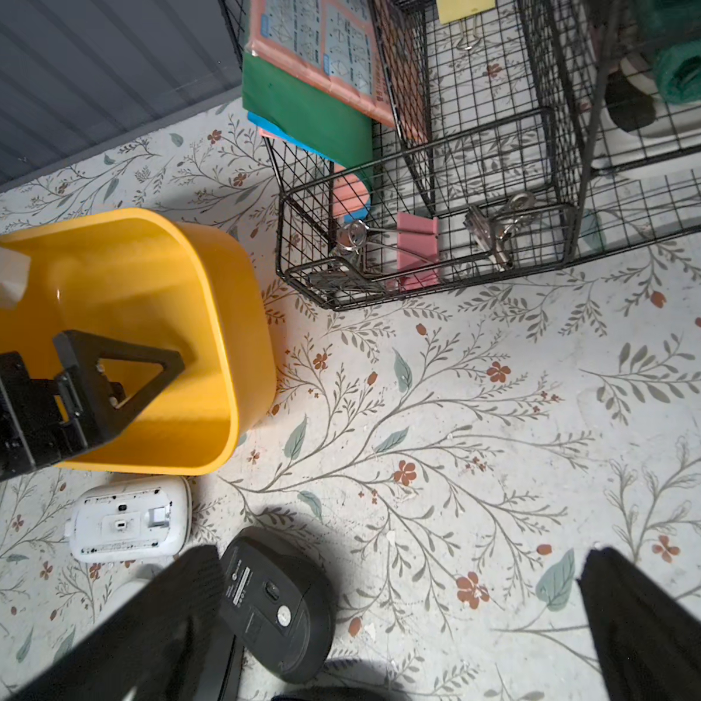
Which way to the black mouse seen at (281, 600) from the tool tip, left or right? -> Going by the photo, left.
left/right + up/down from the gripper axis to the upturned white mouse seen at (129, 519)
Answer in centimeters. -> Shift 21.3 centimeters left and 16.0 centimeters down.
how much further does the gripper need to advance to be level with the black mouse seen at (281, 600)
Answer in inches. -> Still 3.5 inches.
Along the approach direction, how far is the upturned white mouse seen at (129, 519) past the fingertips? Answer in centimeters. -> About 14.9 centimeters along the axis.
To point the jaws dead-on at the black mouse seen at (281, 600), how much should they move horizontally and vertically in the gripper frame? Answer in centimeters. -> You'd move 7.8 centimeters left and 15.3 centimeters down.
